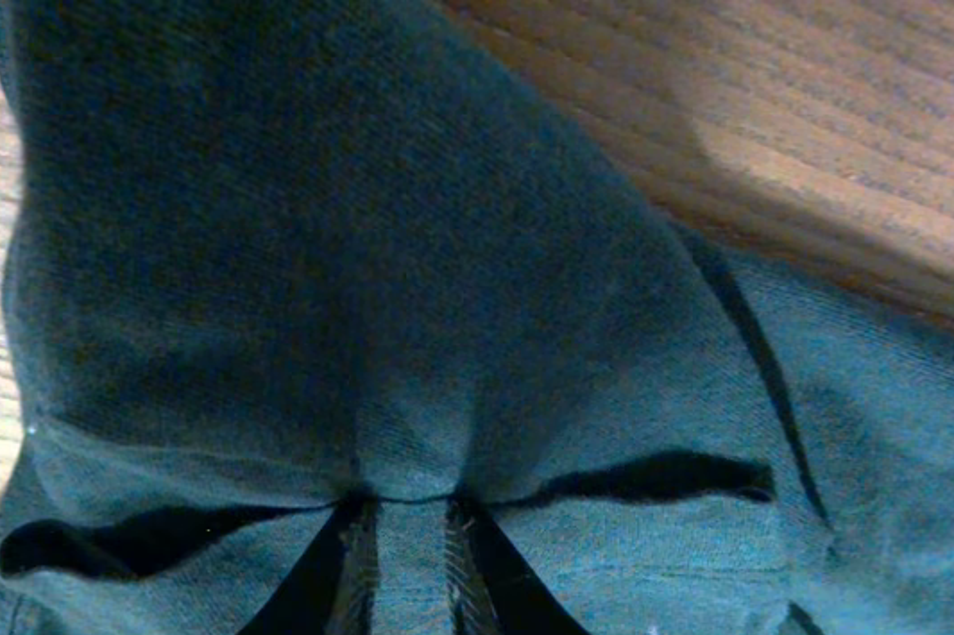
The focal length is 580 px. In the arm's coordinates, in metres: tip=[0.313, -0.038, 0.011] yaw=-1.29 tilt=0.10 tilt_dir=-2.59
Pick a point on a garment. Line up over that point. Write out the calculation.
Garment: at (432, 410)
Spot straight below the gripper: (403, 510)
Offset right in the image ≈ 0.005 m
Offset up in the image ≈ 0.020 m
Image right, in the arm's axes = (cos(yaw), sin(yaw)) = (cos(-1.29), sin(-1.29)) = (0.277, -0.961)
Image up, in the arm's axes = (-sin(yaw), cos(yaw)) = (0.961, 0.277)
Move = offset right × image right + offset up × image up = 0.005 × (0.277, -0.961) + 0.020 × (0.961, 0.277) = (0.021, 0.001) m
Target = tip + move = (0.313, -0.038) + (0.021, 0.001) = (0.334, -0.037) m
Distance to move = √(0.021² + 0.001²) = 0.021 m
Lined up already (within 0.02 m)? 0.021 ≥ 0.02, so no
